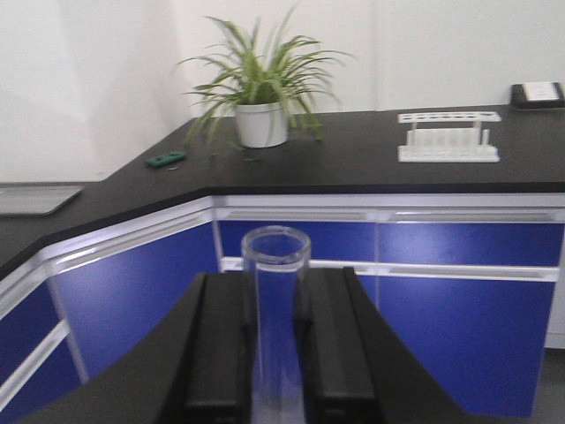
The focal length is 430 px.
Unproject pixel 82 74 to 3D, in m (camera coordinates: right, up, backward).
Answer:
(-0.464, 0.289, -1.060)

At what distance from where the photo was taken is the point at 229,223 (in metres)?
1.115

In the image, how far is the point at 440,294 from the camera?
3.565 feet

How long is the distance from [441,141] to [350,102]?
2.011 ft

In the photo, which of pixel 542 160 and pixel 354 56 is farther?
pixel 354 56

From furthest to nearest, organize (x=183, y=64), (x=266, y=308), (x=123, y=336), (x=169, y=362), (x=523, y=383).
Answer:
(x=183, y=64) > (x=523, y=383) > (x=123, y=336) > (x=266, y=308) > (x=169, y=362)

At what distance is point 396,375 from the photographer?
7.2 centimetres

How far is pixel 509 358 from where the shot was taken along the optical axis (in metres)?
1.130

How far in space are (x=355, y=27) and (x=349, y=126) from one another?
14.68 inches

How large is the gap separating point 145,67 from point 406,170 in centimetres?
86.7

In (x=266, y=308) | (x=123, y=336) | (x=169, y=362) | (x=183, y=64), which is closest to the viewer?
(x=169, y=362)

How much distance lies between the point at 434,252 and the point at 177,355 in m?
1.052

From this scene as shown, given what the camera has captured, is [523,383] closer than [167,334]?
No

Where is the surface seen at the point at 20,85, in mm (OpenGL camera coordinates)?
(-614, 264, -1063)

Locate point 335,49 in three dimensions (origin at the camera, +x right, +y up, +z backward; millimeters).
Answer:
(221, 520, -1576)

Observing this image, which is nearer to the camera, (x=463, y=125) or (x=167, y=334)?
(x=167, y=334)

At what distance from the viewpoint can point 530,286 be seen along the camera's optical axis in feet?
3.399

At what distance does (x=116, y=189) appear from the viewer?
1074 millimetres

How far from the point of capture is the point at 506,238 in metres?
0.998

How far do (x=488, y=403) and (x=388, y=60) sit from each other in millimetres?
1120

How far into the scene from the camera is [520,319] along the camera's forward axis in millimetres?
1077

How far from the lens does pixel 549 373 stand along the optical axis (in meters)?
1.469

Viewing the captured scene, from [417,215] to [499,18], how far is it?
873mm
